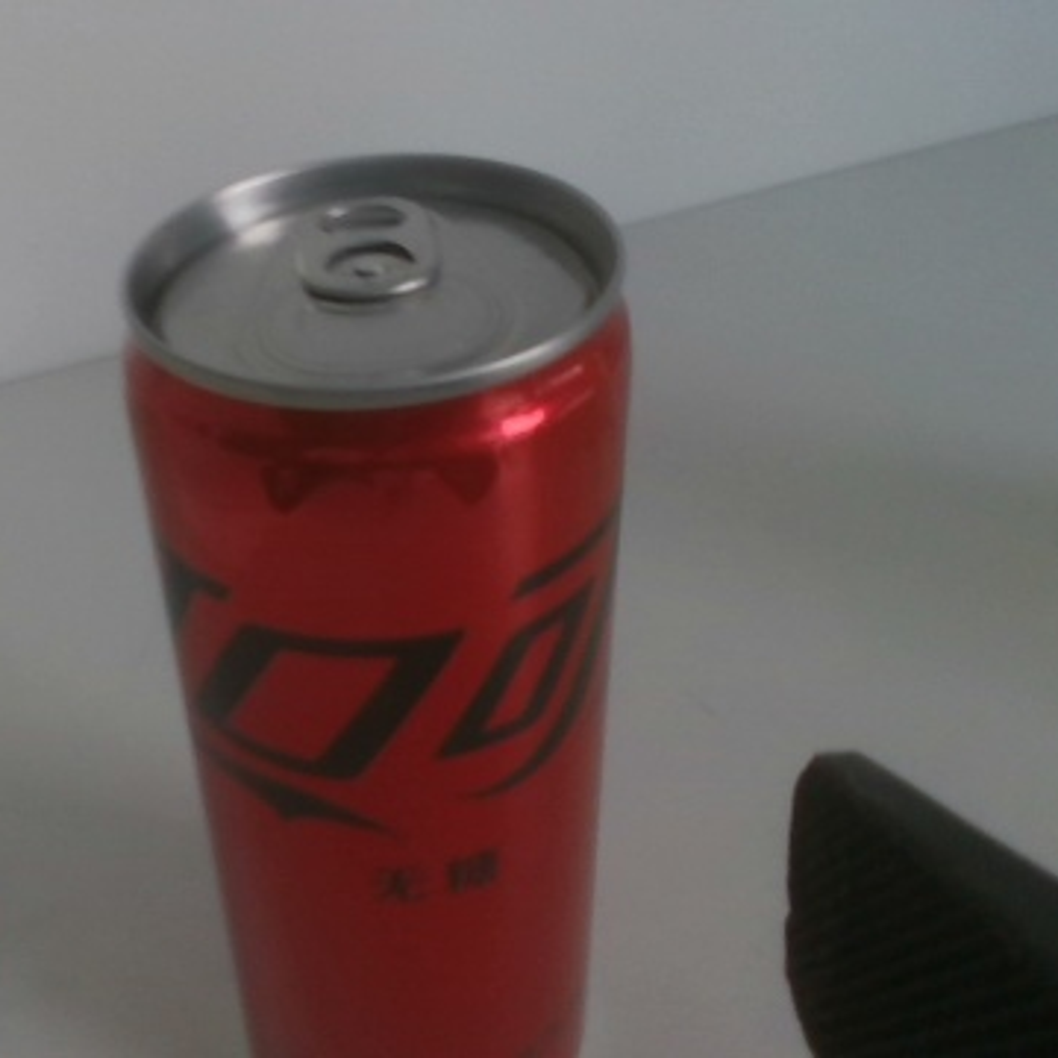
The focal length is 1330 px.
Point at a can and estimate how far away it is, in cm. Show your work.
Pixel: (380, 351)
Endpoints: (168, 606), (609, 606)
Apparent span = 609 - 168 = 441 px
Physical span ≈ 5.5 cm
Distance = focal length × physical span / apparent span = 1330 × 5.5 / 441 = 16.6 cm
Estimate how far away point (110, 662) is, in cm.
30.9
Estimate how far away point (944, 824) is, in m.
0.101
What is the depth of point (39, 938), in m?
0.250
